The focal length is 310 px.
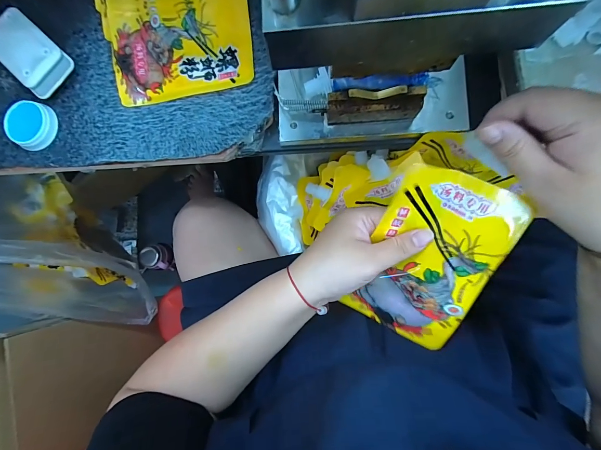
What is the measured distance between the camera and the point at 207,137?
38.1cm

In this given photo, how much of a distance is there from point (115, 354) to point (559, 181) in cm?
87.3

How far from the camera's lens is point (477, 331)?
0.350 meters

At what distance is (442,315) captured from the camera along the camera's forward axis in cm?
31.3

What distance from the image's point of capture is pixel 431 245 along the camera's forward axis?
11.53 inches

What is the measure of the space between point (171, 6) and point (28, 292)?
0.647m

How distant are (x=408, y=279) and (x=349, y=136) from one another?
180 mm

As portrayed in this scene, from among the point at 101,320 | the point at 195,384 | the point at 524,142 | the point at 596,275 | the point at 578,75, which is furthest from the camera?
the point at 101,320

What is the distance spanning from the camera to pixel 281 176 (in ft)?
1.701

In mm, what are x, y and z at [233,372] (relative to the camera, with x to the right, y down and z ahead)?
(-70, 152, 311)

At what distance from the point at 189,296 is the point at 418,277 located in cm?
36.0

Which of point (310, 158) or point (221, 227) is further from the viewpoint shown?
point (310, 158)

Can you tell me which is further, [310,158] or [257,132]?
[310,158]

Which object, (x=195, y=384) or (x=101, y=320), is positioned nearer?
(x=195, y=384)

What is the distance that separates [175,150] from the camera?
38.1 centimetres

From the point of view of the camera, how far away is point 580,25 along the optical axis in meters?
0.351

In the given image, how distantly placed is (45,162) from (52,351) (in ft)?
1.296

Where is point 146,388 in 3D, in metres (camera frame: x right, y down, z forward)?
(-0.160, 0.170, 0.310)

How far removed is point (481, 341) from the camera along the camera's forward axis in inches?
13.49

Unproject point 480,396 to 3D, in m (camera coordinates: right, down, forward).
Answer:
(0.144, 0.139, 0.256)

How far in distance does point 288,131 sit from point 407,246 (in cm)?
19.8

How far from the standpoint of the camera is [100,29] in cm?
39.9

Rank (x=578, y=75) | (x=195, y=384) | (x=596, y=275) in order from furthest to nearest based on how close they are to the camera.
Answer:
(x=578, y=75)
(x=195, y=384)
(x=596, y=275)
